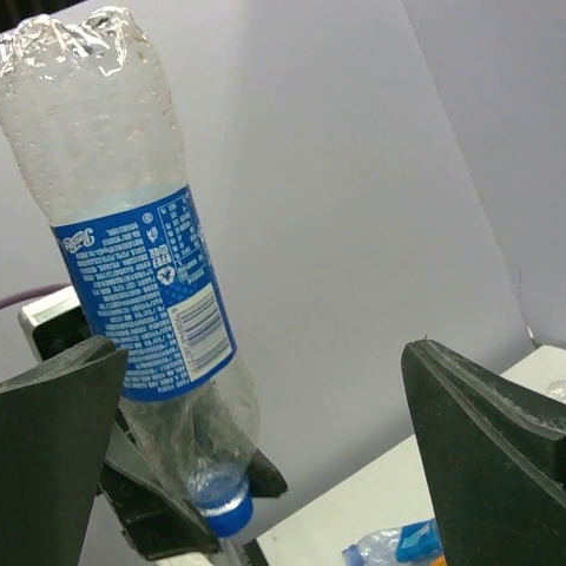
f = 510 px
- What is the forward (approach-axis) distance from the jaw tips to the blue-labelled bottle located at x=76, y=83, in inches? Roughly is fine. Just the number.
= 3
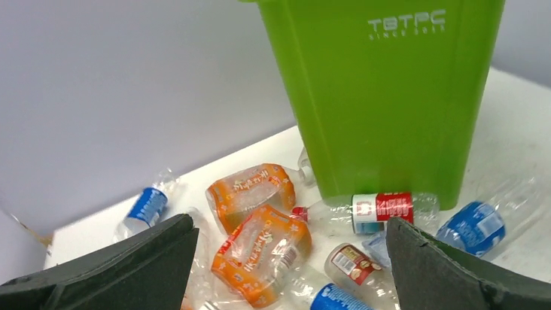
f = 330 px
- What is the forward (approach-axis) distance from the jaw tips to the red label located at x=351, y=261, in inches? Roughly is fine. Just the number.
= 5
